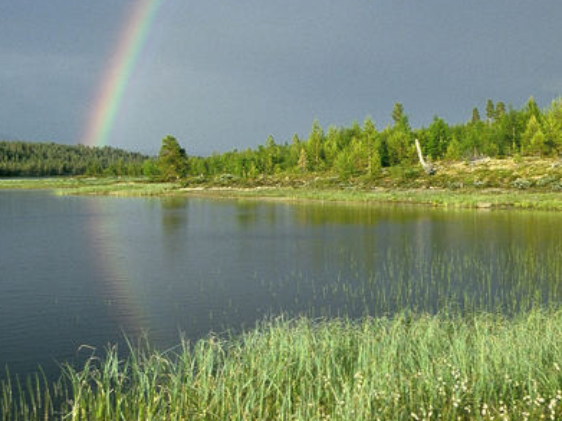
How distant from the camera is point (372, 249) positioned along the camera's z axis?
27.5 metres

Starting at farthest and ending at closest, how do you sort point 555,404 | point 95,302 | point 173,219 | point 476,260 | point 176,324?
1. point 173,219
2. point 476,260
3. point 95,302
4. point 176,324
5. point 555,404

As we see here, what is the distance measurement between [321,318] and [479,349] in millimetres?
6235

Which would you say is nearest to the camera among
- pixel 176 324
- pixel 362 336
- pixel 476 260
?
pixel 362 336

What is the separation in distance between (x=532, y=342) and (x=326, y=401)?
3.09 m

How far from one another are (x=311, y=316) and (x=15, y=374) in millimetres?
6397

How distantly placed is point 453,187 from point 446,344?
2556 inches

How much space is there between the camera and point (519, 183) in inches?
2598

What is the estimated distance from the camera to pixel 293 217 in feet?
155

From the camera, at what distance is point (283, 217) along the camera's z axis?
4714 cm

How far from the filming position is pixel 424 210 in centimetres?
5100

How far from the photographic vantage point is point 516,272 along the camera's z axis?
20472 millimetres

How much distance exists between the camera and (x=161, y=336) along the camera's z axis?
13.5 m

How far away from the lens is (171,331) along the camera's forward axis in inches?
554

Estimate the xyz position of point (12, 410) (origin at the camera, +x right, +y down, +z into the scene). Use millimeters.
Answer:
(-3657, 2721, 9065)

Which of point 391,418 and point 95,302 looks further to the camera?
point 95,302

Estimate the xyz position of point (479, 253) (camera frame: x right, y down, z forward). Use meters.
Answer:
(7.36, 1.63, 25.44)

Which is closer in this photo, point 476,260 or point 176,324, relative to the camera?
point 176,324

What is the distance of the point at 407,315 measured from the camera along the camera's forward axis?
13833mm

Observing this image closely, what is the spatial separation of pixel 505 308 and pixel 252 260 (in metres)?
11.4

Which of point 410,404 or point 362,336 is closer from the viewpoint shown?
point 410,404

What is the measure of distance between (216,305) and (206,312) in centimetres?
85

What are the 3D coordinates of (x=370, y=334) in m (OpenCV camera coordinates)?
(1.33, 1.85, 10.10)
